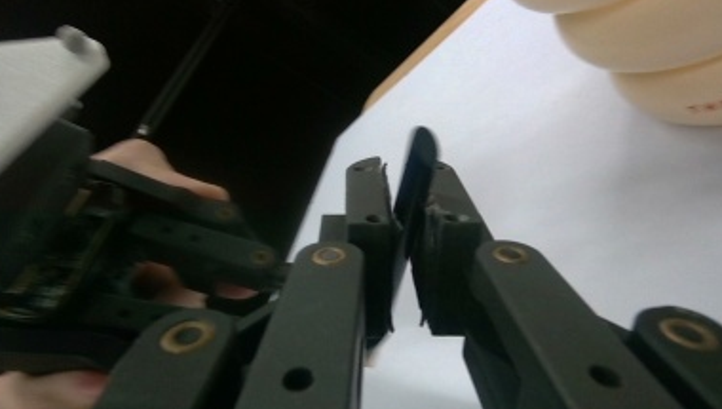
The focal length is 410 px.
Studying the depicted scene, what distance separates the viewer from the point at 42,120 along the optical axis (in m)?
0.092

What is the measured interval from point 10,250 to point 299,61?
1437mm

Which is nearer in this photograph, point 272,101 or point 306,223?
point 306,223

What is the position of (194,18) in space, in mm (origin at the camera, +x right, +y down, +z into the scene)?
(-504, -566, 1269)

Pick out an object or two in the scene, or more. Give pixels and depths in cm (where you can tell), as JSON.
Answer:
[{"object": "pencil", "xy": [415, 160]}, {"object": "pot", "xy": [673, 46], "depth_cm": 11.4}]

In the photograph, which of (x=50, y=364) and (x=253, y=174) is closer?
(x=50, y=364)

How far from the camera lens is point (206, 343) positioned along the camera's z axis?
58 millimetres

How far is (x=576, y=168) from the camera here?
0.622 feet

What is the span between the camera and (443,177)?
0.102m

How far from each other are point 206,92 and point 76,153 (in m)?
1.274

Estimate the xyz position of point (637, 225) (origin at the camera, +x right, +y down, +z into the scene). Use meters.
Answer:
(0.103, 0.008, 0.149)

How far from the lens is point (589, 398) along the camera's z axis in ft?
0.151

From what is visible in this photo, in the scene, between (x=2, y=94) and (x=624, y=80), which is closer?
(x=2, y=94)

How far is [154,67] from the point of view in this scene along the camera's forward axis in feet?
3.968

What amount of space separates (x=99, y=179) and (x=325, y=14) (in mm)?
1434

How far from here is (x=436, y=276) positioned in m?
0.086

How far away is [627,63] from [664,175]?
49 mm

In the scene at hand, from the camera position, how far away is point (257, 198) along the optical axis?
126.3 centimetres
